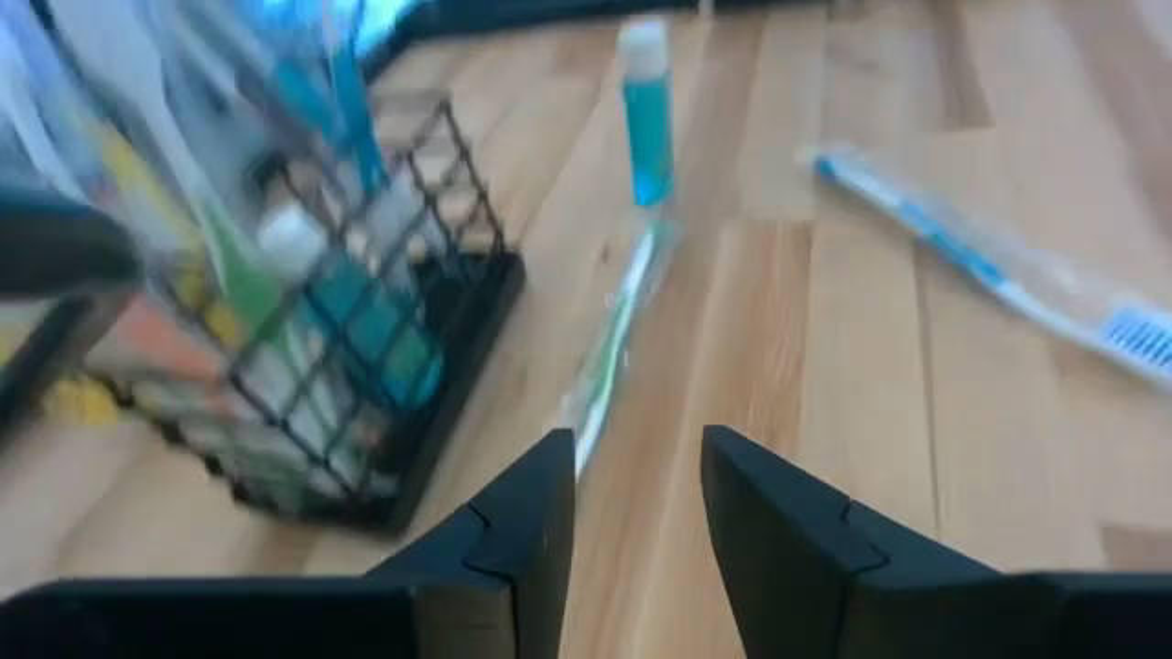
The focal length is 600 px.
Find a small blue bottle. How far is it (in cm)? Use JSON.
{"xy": [645, 33], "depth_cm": 27.3}
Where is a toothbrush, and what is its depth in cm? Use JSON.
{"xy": [1101, 317], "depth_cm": 22.2}
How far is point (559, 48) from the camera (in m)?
0.518
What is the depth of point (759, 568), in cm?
8.0
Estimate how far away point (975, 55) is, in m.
0.364
